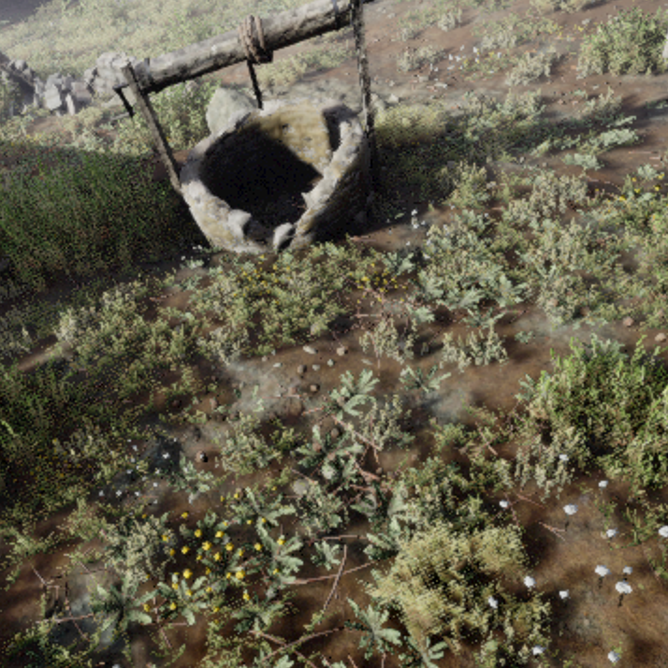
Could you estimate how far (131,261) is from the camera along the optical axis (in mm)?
6145

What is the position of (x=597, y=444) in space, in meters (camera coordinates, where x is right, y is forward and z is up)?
(1.60, 3.93, -0.72)

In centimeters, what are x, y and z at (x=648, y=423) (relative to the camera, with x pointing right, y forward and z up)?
(176, 368, -55)

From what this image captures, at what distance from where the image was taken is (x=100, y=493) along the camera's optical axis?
391cm

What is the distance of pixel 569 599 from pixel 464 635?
560mm

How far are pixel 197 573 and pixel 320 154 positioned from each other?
5.26m

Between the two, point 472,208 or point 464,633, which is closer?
point 464,633

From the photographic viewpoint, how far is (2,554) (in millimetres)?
3478

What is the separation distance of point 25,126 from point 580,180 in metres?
8.98

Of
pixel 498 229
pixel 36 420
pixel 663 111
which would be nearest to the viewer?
pixel 36 420

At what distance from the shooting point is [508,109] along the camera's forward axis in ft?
26.9

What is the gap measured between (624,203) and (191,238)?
4.14 m

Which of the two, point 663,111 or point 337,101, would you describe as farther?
point 663,111

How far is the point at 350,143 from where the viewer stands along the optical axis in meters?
6.35

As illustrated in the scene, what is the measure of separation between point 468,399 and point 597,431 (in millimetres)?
842

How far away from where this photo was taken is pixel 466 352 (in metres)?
4.90

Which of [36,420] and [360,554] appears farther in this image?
[36,420]

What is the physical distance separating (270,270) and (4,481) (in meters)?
3.20

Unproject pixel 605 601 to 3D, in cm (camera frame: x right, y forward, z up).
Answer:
(136, 309, -137)

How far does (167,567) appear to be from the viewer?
352 centimetres

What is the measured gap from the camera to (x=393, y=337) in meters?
4.98

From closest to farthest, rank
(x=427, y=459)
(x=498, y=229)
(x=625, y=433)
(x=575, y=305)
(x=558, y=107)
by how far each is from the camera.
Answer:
(x=625, y=433)
(x=427, y=459)
(x=575, y=305)
(x=498, y=229)
(x=558, y=107)

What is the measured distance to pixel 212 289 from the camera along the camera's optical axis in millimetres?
5902
